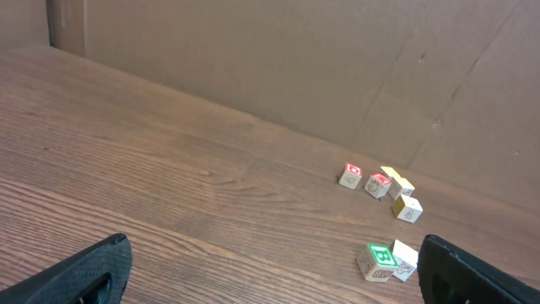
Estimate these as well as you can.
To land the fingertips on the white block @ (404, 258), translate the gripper 16.0 centimetres to the right, 18.5 centimetres down and 16.6 centimetres forward.
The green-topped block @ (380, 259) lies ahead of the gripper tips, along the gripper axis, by 15.5 centimetres.
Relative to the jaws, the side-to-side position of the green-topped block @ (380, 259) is 12.5 centimetres to the right.
